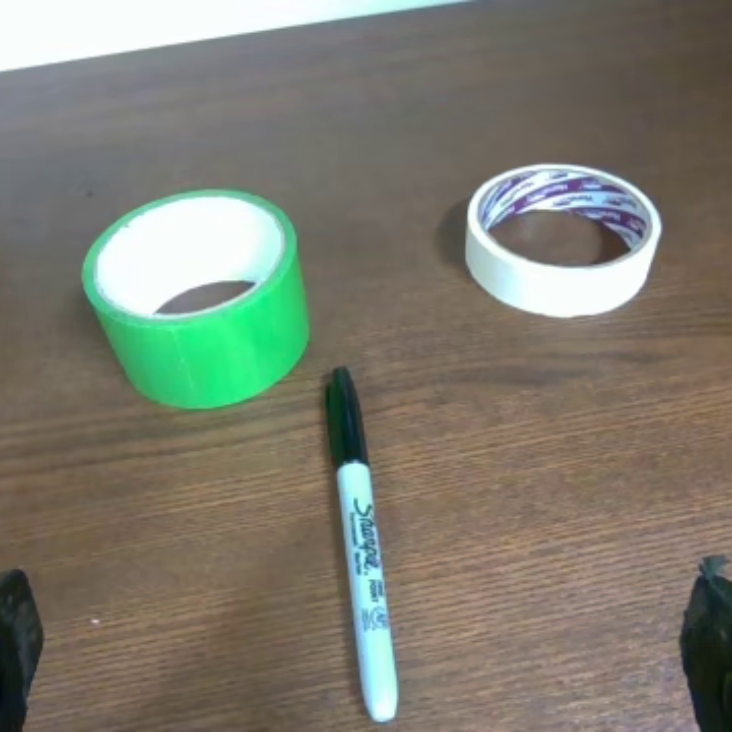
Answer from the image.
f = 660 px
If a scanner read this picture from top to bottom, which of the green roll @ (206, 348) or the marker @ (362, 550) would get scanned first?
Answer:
the green roll
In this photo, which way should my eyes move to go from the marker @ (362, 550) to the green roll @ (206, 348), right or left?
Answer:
left
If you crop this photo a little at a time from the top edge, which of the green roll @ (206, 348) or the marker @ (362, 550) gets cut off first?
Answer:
the green roll
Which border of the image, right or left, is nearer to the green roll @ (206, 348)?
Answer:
left
